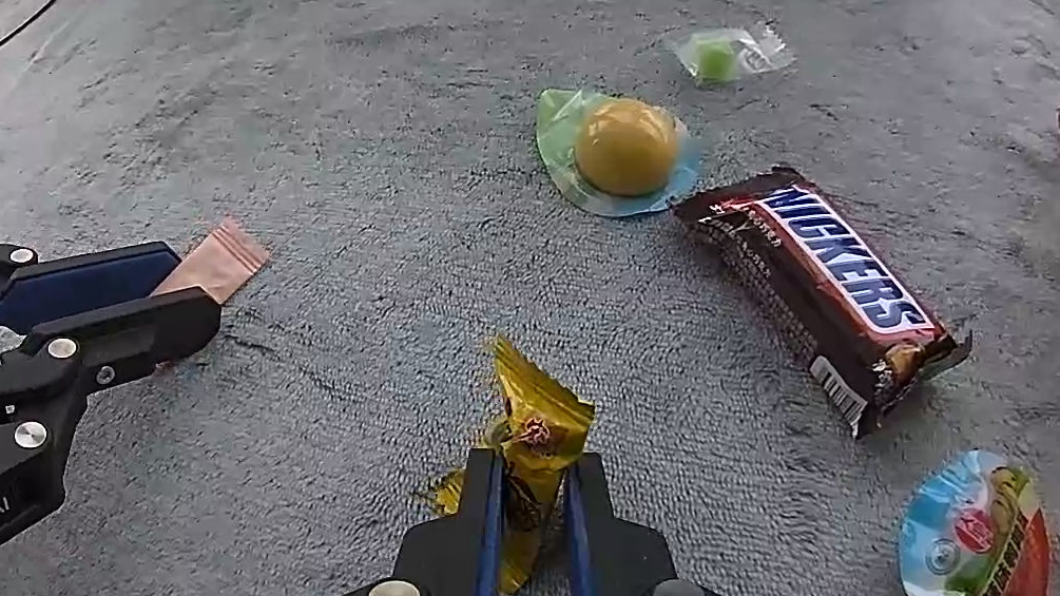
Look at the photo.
Would the pink packet seen at (225, 258) need a longer hook than the lidded jelly cup seen at (976, 554) to pull it in to the camera?
A: yes
B: no
-> A
In a mirror-image copy of this picture, where would the yellow candy packet seen at (538, 427) be relative to the small green candy seen at (715, 54): right or left?
A: left
B: right
-> B
Rotate this image 180 degrees: would the pink packet seen at (225, 258) then appear lower than the small green candy seen at (715, 54)?
A: yes
B: no
-> B
If only the left half of the picture were blacked out, would the pink packet seen at (225, 258) be mostly blacked out too?
A: no
B: yes
-> B
If I tell someone to run a cable straight from the camera to one object, which needs more cable, the lidded jelly cup seen at (976, 554) or the pink packet seen at (225, 258)?
A: the lidded jelly cup
B: the pink packet
-> B
If the image were flipped so that left becomes right, which side of the lidded jelly cup seen at (976, 554) would the yellow candy packet seen at (538, 427) be on, right or left?
A: left
B: right
-> B
